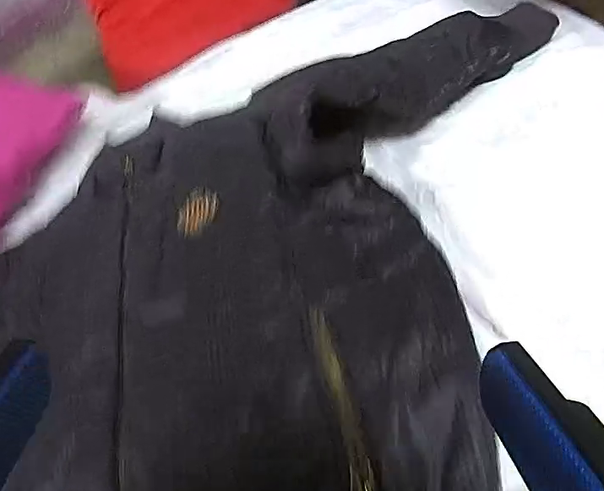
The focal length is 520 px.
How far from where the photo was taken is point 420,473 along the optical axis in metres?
0.273

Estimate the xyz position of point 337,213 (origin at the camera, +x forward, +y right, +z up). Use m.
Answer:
(0.424, 0.029, 0.026)

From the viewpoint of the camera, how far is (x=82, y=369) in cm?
41.7

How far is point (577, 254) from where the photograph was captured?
1.099 feet

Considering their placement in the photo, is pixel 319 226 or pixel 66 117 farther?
pixel 66 117

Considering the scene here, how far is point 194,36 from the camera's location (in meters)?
0.888

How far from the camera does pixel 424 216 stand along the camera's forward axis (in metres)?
0.416

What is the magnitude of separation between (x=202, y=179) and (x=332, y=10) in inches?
16.09

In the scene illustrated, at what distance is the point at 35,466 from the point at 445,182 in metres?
0.420

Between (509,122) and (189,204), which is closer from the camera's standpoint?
(509,122)

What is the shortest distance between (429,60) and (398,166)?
0.368 ft

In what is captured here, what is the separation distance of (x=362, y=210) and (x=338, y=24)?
0.430m

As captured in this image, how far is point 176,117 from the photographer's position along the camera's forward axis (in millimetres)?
663

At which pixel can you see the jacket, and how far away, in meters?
(253, 356), 0.360 meters

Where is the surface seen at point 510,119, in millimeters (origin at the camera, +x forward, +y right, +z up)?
(448, 196, 112)

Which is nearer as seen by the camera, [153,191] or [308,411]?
[308,411]

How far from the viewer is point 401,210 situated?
392mm

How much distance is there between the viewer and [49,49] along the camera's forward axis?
1.092 metres
